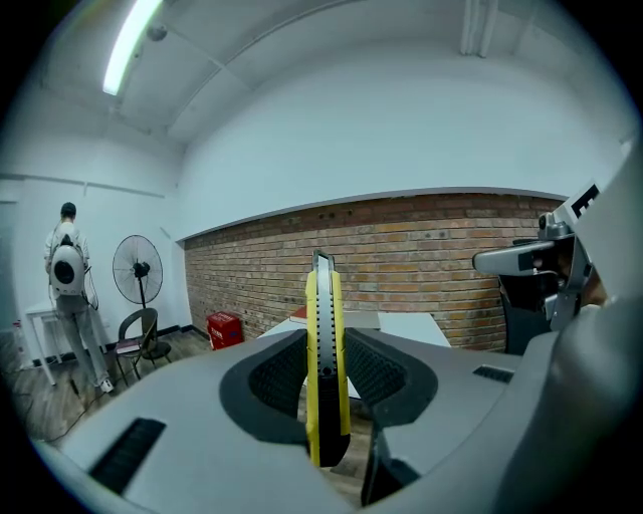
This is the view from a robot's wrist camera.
Say which is nearer to the lens: the spot at pixel (298, 280) or the knife at (325, 351). Tell me briefly.
The knife at (325, 351) is nearer the lens.
Let me know the depth of the spot at pixel (268, 157). Tell me briefly.
The camera is 98.1 cm from the spot at pixel (268, 157).
Which is farther from the spot the photo was taken from, the spot at pixel (440, 280) or the spot at pixel (289, 223)? Tell me briefly.
The more distant is the spot at pixel (289, 223).
Depth estimate for the spot at pixel (206, 163), please. Tell me briefly.
Maybe 138.0 cm.
Quick one: the spot at pixel (278, 328) or the spot at pixel (207, 343), which is farther out from the camera? Tell me briefly.
The spot at pixel (207, 343) is further.
